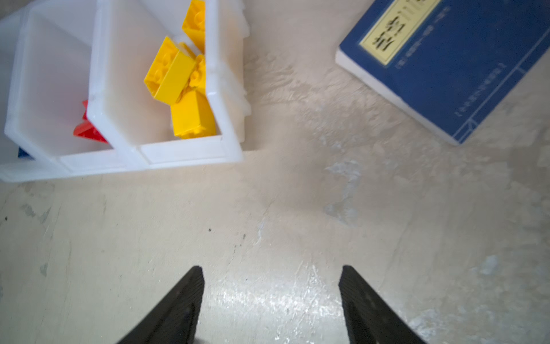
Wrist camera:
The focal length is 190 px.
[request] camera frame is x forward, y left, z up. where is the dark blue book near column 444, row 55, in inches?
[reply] 6.4, -5.7, 3.6
